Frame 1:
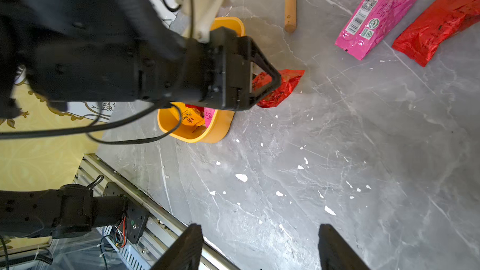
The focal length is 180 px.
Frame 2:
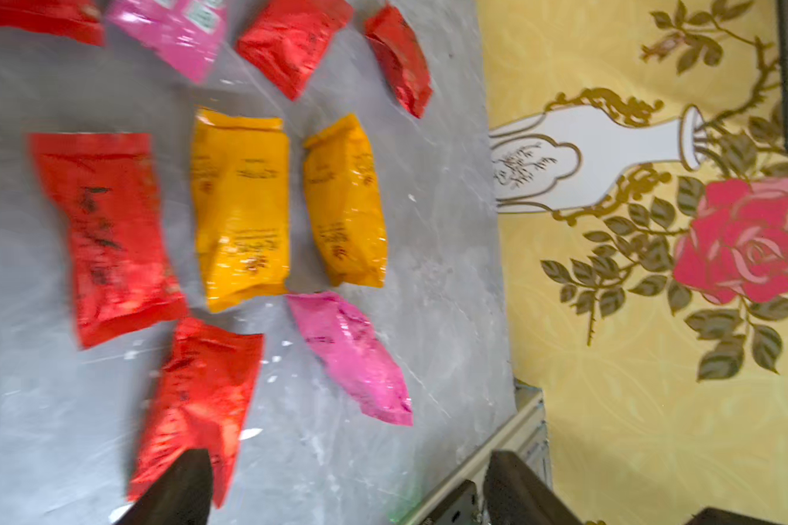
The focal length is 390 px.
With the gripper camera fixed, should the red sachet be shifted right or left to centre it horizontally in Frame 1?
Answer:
Left.
